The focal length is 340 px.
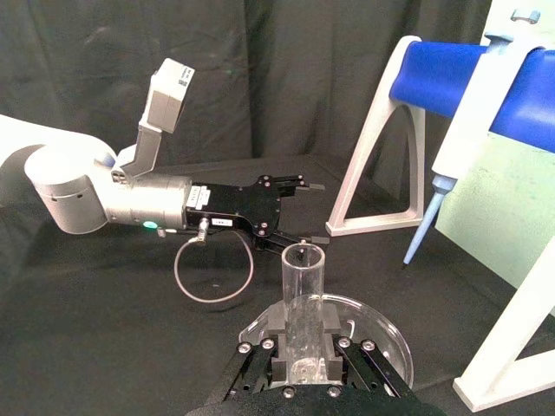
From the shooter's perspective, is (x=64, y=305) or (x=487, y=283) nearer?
(x=64, y=305)

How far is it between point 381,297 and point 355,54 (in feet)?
1.776

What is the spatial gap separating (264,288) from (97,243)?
0.254m

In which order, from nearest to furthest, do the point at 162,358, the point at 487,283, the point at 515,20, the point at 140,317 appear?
the point at 515,20, the point at 162,358, the point at 140,317, the point at 487,283

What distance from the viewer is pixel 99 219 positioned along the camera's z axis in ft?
1.167

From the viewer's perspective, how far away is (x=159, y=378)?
11.93 inches

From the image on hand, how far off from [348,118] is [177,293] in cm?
57.9

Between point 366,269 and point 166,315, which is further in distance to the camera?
point 366,269

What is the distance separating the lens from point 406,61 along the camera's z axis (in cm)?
40.9

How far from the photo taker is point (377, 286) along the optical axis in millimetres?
428

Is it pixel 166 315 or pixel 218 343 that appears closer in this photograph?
pixel 218 343

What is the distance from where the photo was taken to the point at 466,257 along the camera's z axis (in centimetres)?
48.0

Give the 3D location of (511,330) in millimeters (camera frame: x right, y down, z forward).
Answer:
(179, 93, 259)

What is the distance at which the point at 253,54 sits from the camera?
691 mm

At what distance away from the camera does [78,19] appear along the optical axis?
59.4cm

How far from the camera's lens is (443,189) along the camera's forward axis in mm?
312

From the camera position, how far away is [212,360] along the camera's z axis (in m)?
0.320

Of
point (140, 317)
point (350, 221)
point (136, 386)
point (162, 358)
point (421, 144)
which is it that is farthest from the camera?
point (350, 221)

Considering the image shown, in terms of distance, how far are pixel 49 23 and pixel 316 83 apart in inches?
20.03

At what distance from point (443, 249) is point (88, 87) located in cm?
69.1

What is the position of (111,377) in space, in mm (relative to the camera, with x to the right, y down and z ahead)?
(-148, 151, 303)

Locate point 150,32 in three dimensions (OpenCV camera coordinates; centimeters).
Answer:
(-23.3, -32.5, 62.4)

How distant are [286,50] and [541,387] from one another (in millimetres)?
667
